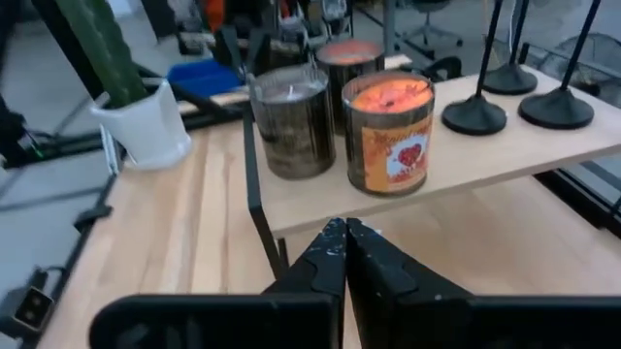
How far should the jaws open to grab the candle jar located at (389, 136)?
A: 3.7 cm
B: 2.0 cm
C: 13.4 cm
D: 7.1 cm
D
Looking at this picture, how long is the candle jar located at (389, 136)?
A: 22.0 cm
B: 11.5 cm
B
Of the candle jar located at (389, 136) and the candle stick holders located at (476, 114), which has the smaller depth?
A: the candle jar
B: the candle stick holders
A
